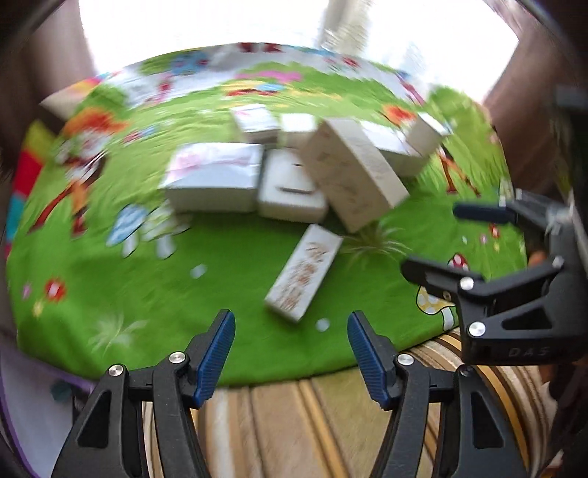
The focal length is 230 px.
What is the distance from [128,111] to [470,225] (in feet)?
2.033

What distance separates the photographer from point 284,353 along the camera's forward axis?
161 mm

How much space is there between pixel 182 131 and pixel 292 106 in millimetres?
178

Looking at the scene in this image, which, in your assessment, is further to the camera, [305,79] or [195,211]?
[305,79]

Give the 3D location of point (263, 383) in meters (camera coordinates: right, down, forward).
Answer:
(-0.020, 0.097, 0.151)

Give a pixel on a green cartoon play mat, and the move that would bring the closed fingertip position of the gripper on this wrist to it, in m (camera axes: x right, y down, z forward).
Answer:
(228,280), offset (-0.050, -0.013, 0.050)

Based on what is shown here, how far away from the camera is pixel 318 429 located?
0.112 meters

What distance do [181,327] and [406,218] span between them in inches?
9.93

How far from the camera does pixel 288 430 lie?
0.367 ft

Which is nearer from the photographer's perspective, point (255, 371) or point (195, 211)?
point (255, 371)

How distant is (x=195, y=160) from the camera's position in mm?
189

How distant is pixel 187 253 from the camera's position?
186 millimetres

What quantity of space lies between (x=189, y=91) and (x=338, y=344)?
48.6 centimetres

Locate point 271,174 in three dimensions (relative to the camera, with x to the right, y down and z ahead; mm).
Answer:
(-17, -75, 206)

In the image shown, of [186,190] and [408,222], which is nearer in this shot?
[186,190]

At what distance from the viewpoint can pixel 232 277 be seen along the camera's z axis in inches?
7.19

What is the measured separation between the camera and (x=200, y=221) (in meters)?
0.201

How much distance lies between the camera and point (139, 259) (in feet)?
0.580
